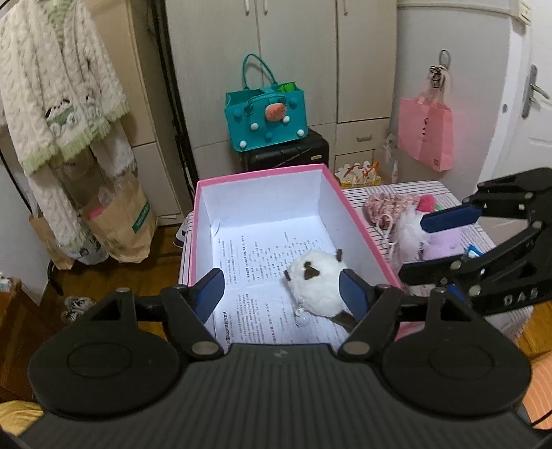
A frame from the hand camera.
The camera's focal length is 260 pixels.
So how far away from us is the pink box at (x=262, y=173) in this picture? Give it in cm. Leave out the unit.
40.1
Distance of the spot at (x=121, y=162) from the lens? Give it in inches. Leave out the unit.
40.5
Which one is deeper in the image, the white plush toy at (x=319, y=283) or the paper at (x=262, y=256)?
paper
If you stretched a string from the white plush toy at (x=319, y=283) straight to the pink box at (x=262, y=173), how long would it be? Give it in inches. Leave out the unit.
7.7
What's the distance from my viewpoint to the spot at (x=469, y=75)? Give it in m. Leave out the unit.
0.668
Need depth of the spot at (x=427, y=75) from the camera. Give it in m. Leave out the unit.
0.850
